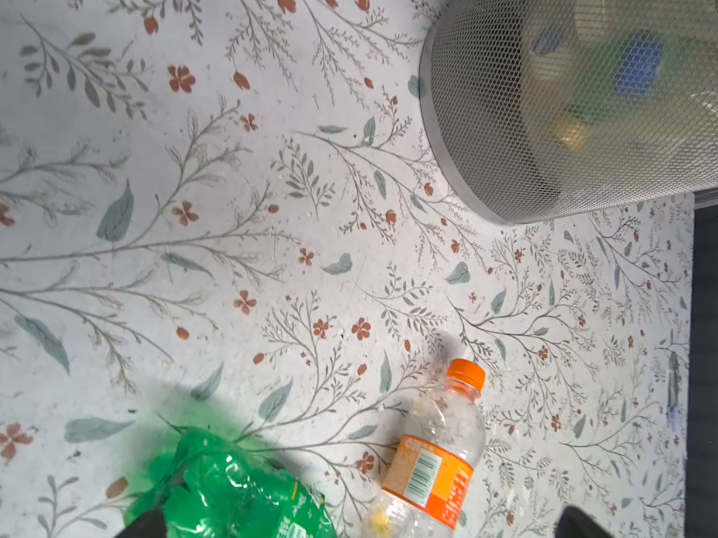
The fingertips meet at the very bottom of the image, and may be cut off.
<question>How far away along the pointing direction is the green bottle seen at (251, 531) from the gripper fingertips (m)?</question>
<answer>Approximately 0.075 metres.</answer>
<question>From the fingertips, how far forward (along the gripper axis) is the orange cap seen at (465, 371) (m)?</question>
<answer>Roughly 0.191 metres ahead of the tips.</answer>
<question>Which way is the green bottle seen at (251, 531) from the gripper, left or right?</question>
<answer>Should be left.</answer>
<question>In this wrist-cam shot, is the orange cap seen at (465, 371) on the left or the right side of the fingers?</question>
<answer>Right, that's it.</answer>
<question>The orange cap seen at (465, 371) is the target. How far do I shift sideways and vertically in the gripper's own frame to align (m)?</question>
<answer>It's 0.084 metres to the right and 0.094 metres down.</answer>
